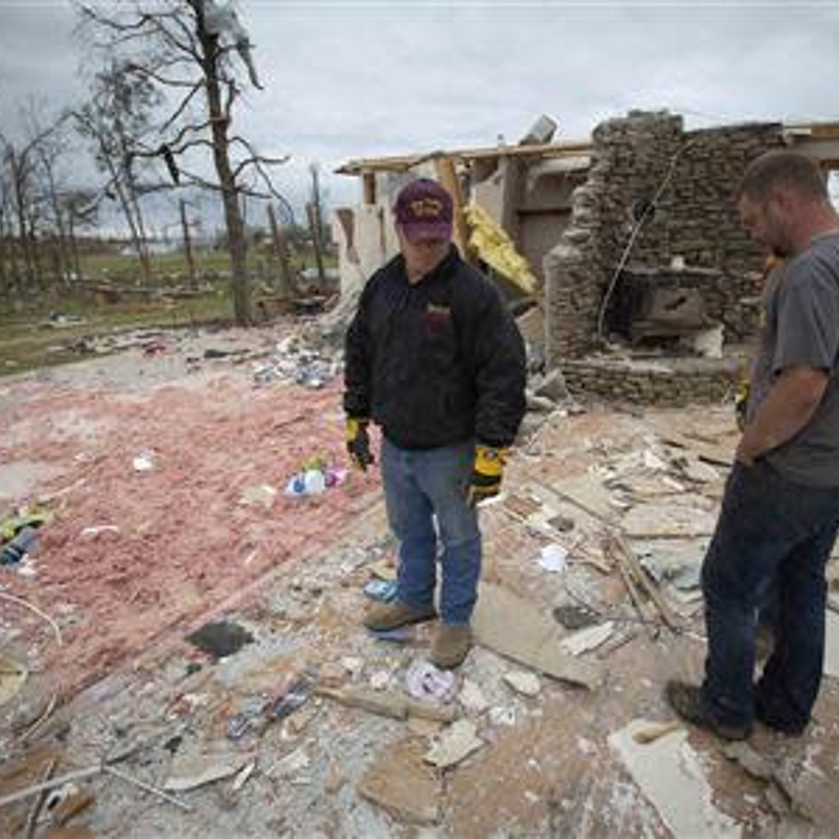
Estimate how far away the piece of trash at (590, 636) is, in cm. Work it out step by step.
Edges: (563, 648), (614, 629)
Physical span ≈ 27.9 cm
Span in pixels = √((614 − 563)² + (648 − 629)²) = 54 px
Focal length ≈ 560 px
Distance from the camera = focal length × physical span / span in pixels = 560 × 27.9 / 54 = 289.3 cm
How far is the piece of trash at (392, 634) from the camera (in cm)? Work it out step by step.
Edges: (369, 634), (415, 630)
Physical span ≈ 23.8 cm
Span in pixels = √((415 − 369)² + (634 − 630)²) = 46 px
Distance from the camera = focal length × physical span / span in pixels = 560 × 23.8 / 46 = 289.7 cm
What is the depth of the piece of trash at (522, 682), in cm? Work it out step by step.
Edges: (503, 677), (541, 686)
Physical span ≈ 18.1 cm
Span in pixels = √((541 − 503)² + (686 − 677)²) = 39 px
Distance from the camera = focal length × physical span / span in pixels = 560 × 18.1 / 39 = 259.9 cm
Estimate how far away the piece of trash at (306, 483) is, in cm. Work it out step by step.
Edges: (284, 487), (328, 481)
Physical span ≈ 37.4 cm
Span in pixels = √((328 − 284)² + (487 − 481)²) = 44 px
Distance from the camera = focal length × physical span / span in pixels = 560 × 37.4 / 44 = 476.0 cm
